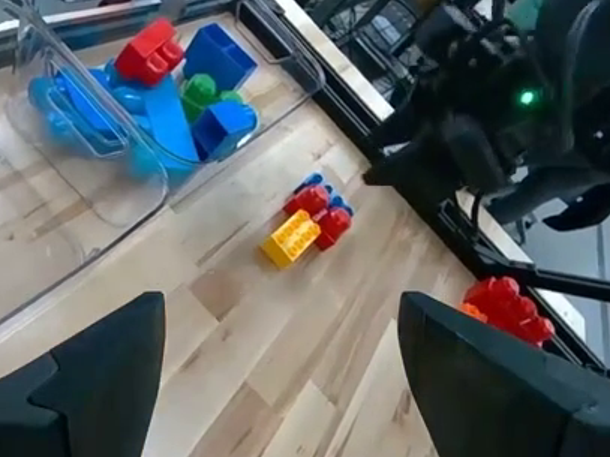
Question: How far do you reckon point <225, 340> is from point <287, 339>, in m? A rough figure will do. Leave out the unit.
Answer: 0.06

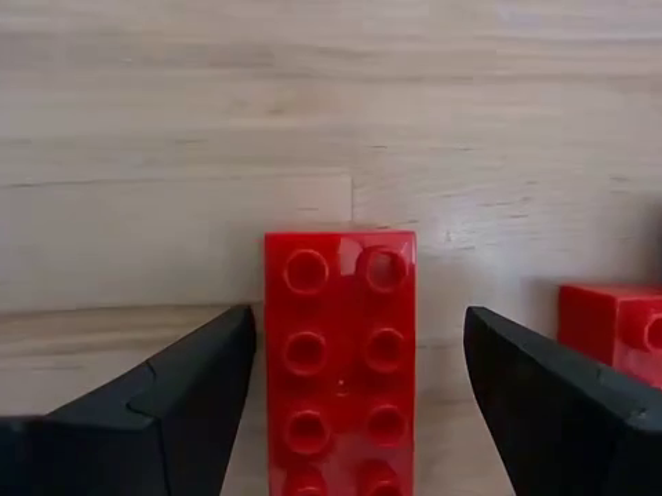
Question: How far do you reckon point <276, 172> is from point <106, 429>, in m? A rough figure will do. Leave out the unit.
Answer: 0.07

